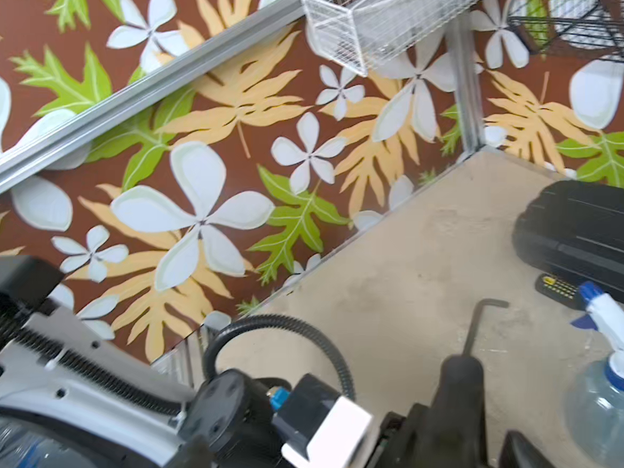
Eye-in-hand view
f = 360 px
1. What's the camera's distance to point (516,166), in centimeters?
roughly 70.1 cm
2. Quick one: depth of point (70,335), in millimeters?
roughly 272 mm
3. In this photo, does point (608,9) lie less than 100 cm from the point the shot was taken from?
yes
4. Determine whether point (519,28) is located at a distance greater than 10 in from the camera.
yes
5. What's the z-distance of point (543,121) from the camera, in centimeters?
roughly 63.6 cm
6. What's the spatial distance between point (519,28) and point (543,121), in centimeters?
roughly 15.9 cm
